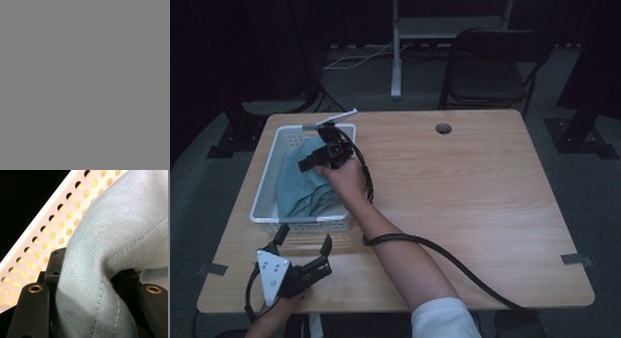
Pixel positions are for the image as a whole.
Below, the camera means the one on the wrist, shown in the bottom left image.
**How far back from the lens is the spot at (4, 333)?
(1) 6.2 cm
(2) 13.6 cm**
(1)

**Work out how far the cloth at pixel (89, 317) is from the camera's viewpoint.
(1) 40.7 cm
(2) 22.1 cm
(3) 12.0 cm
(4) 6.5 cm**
(4)

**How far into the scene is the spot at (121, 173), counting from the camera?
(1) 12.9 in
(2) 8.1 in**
(2)

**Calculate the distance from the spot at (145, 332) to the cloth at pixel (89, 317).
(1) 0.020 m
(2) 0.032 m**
(1)

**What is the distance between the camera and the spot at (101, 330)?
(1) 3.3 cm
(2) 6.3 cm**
(2)

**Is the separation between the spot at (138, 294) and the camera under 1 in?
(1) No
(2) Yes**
(1)

